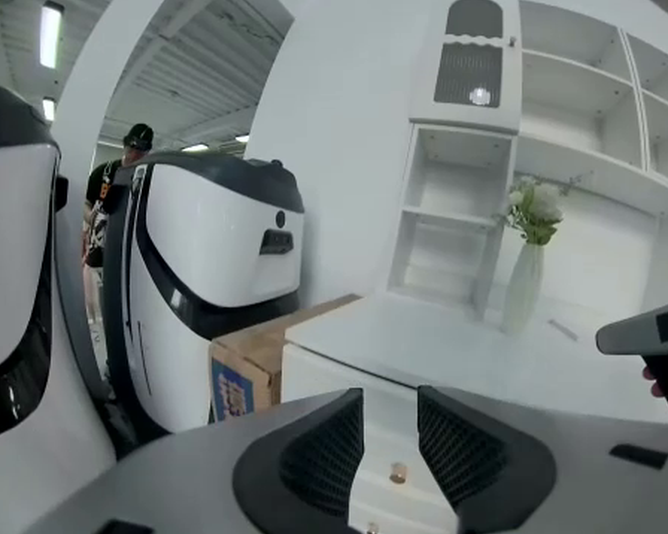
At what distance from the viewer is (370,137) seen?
0.88m

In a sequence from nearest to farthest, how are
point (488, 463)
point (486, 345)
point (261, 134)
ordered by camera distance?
point (488, 463) < point (486, 345) < point (261, 134)

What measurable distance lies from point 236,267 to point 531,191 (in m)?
0.71

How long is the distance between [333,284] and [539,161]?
898mm

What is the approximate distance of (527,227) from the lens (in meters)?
0.36

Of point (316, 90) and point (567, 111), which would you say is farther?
point (316, 90)

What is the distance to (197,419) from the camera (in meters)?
0.54

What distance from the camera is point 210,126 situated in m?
3.72

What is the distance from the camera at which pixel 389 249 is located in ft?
1.96

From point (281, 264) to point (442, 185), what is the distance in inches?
25.10

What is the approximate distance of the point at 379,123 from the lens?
2.824 feet

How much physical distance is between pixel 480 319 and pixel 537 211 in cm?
29.4

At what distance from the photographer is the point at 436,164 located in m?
0.75

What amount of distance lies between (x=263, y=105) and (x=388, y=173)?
0.99m

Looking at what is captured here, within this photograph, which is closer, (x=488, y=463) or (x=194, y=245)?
(x=488, y=463)

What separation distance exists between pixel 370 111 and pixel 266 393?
1066 millimetres

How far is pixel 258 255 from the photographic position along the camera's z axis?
65.6cm

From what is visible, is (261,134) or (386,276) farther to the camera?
(261,134)

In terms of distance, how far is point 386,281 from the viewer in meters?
0.61

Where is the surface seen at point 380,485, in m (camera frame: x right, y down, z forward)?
(0.048, 0.306, 0.231)

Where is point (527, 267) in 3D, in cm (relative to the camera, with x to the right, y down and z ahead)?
(39.7, -0.5, 35.9)

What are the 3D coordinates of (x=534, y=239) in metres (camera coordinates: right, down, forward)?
(0.420, -0.068, 0.359)

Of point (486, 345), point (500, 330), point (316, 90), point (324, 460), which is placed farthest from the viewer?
point (316, 90)
